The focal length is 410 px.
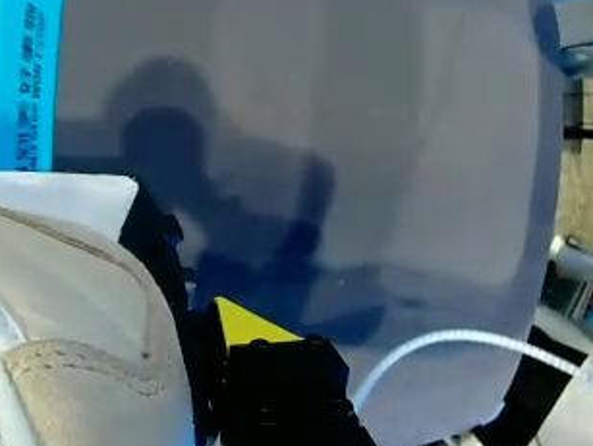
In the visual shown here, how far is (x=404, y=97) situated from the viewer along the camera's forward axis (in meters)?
0.40

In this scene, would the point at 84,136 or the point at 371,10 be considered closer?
the point at 84,136

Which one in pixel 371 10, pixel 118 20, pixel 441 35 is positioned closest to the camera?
pixel 118 20

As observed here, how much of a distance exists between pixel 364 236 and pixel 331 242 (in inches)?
1.45

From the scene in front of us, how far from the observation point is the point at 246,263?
15.22 inches

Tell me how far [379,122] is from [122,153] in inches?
9.81

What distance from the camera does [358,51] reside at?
1.230 ft

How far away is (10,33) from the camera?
0.18 m

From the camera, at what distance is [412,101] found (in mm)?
405

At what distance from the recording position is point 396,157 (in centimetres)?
41.2

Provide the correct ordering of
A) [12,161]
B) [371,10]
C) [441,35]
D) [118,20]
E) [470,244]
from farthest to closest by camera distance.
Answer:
1. [470,244]
2. [441,35]
3. [371,10]
4. [118,20]
5. [12,161]

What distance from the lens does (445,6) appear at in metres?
0.40

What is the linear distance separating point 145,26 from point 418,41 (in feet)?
0.92

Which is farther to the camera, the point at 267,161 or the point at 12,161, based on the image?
the point at 267,161

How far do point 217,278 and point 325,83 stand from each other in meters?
0.21

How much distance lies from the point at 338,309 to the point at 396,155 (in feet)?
0.55

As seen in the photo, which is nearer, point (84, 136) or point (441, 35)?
point (84, 136)

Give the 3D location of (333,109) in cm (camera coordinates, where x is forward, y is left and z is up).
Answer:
(37.9, -3.7, 10.6)

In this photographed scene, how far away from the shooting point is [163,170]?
34.2 centimetres

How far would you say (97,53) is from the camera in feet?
0.98

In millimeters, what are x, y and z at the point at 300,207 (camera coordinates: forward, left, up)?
(390, -4, 14)

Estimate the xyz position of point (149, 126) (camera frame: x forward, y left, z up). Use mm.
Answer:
(330, 126, 83)

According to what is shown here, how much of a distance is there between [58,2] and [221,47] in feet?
0.50
